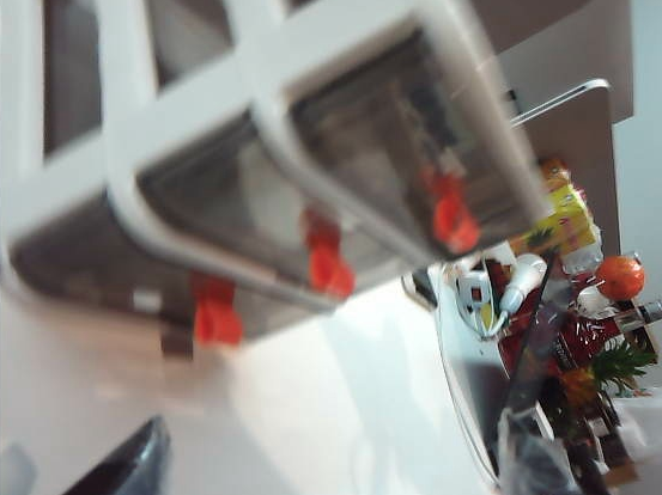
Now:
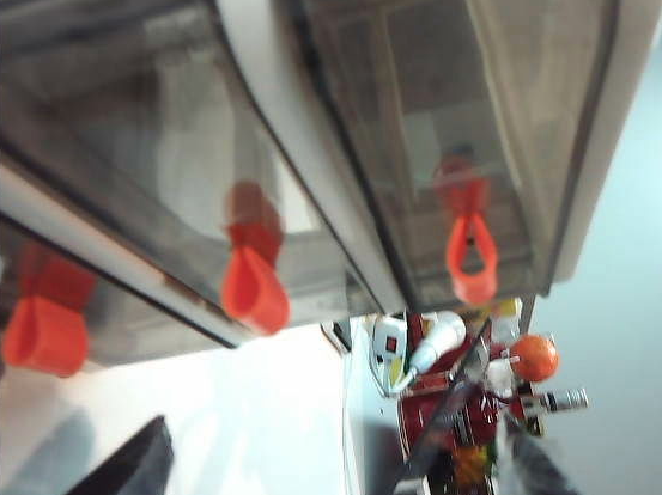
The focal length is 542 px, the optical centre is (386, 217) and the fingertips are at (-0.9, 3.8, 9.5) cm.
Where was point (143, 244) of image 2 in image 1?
[258, 260]
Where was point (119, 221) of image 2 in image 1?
[242, 250]
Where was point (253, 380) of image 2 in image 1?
[360, 340]
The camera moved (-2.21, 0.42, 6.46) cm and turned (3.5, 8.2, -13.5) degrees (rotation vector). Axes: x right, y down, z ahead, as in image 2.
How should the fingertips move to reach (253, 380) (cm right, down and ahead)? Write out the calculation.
In image 1: (360, 340)
Lens distortion: small
Corrected for the turn = (360, 340) rotated by (-3.5, -8.2, 13.5) degrees = (248, 359)
Shift in y = 359 - 380 = -21 px
Pixels from centre = 359 - 217 = 142 px
Depth = (focal length · move down - pixels from centre · move ahead) / shift = (542 · 0.42 - 142 · 6.46) / (-21) = (227.64 - 917.32) / (-21) = -689.68 / (-21) = 32.8 cm
Right of the camera = (x - centre x) · depth / focal length = (253 - 386) · 32.8 / 542 = -8.0 cm
Down from the camera = (y - centre y) · depth / focal length = (380 - 217) · 32.8 / 542 = 9.9 cm
From the fingertips = (right, down, depth) - fingertips = (-8.0, 9.9, 32.8) - (-0.9, 3.8, 9.5) = (-7.1, 6.1, 23.3) cm
Is that point where the fingertips would close? no
